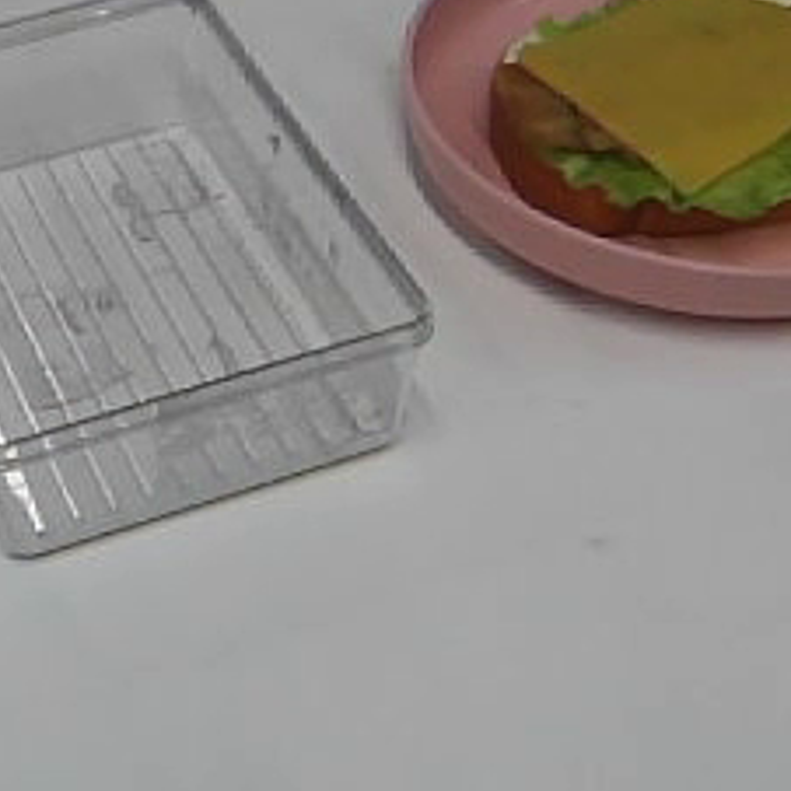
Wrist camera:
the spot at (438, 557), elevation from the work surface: 0.0 cm.
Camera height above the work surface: 35.8 cm.
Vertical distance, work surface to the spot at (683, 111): 3.5 cm.
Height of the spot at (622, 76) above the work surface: 3.5 cm.
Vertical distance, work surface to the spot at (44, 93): 2.3 cm.
